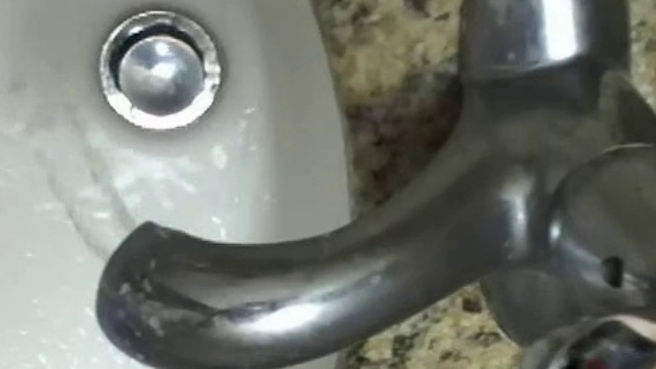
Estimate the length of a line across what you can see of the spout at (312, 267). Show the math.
Physical size ≈ 11.4 cm
Edges: (101, 327), (529, 207)
Size in pixels = √((529 - 101)² + (327 - 207)²) = 445 px
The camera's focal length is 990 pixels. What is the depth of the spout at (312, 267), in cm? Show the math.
Depth = focal length · physical size / size in pixels = 990 · 11.4 / 445 = 25.4 cm
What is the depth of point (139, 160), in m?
0.45
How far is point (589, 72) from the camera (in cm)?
28.3
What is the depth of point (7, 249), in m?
0.44
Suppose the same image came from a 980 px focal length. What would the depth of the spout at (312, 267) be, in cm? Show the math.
Depth = focal length · physical size / size in pixels = 980 · 11.4 / 445 = 25.1 cm
